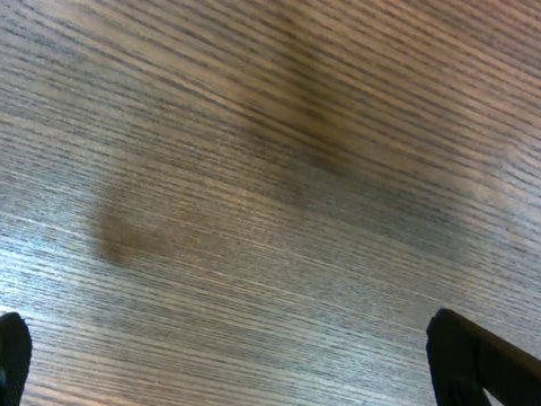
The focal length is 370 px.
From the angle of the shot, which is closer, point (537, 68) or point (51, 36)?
point (51, 36)

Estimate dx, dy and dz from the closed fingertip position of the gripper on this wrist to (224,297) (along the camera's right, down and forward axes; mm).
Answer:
(-7, 0, 38)

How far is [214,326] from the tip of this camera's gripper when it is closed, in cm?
4.5

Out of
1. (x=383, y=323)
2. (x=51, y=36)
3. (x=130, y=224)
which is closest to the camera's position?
(x=51, y=36)

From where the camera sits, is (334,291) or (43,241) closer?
(43,241)

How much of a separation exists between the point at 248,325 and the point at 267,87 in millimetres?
86

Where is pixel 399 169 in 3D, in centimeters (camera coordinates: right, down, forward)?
(4.3, -1.1, 12.6)

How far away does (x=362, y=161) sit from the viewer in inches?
4.87

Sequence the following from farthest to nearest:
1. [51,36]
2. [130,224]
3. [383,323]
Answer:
[383,323] → [130,224] → [51,36]

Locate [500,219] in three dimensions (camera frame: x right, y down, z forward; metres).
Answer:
(0.083, 0.006, 0.139)

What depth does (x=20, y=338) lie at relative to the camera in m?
0.074

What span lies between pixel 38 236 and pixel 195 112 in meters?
0.067

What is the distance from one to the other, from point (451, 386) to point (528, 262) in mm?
82

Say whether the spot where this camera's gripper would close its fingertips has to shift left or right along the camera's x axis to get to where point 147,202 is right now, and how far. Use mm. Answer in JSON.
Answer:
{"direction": "left", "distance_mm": 31}

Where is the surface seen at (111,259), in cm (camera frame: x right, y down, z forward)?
(-5.5, 2.0, 12.2)

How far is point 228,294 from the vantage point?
0.435 feet

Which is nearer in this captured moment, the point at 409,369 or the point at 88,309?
the point at 88,309

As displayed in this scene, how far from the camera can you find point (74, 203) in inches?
4.47

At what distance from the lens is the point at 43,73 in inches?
3.95

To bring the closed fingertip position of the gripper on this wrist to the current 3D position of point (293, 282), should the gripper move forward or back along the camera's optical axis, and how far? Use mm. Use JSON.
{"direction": "forward", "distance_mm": 40}

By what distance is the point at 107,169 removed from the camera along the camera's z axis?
0.367ft

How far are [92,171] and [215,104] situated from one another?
44mm

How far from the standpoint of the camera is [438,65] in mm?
117

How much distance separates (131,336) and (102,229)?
0.044 metres

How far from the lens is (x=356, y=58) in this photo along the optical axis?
0.113 meters

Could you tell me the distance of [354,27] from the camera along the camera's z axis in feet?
0.359

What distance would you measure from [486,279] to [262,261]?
8.7cm
